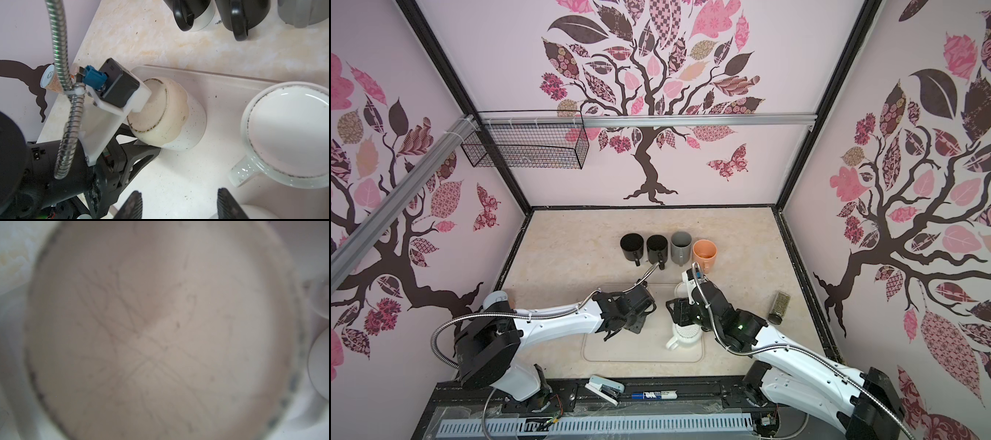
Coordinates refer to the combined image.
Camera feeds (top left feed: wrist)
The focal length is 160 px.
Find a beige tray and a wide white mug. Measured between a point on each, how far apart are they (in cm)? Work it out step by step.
Beige tray: at (192, 169), depth ≈ 24.3 cm
Wide white mug: at (300, 131), depth ≈ 12.5 cm
Gap in the image plane ≈ 10.3 cm
Depth gap = 24.3 - 12.5 = 11.8 cm
Distance = √(gap in the image plane² + depth gap²) = √(10.3² + 11.8²) = 15.7 cm
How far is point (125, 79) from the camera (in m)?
0.145
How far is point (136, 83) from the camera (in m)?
0.153
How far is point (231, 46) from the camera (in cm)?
27.5
